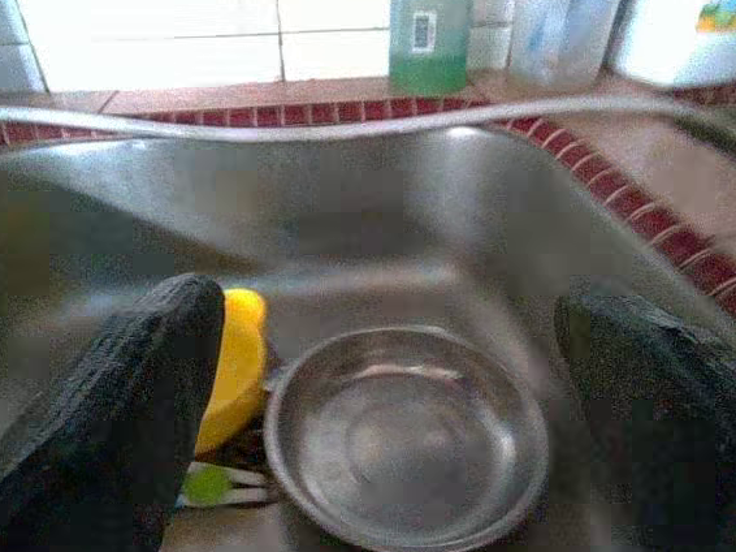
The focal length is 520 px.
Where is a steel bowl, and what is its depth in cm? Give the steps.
Position in the image: (407, 438)
Opposite edges: (300, 359), (513, 528)
Apparent size = sqrt((513 - 300)^2 + (528 - 359)^2) = 272 px
Real size ≈ 15.2 cm
Depth = focal length * real size / apparent size = 520 * 15.2 / 272 = 29.1 cm
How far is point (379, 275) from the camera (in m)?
0.410
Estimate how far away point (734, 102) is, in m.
0.364
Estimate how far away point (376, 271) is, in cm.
41.0
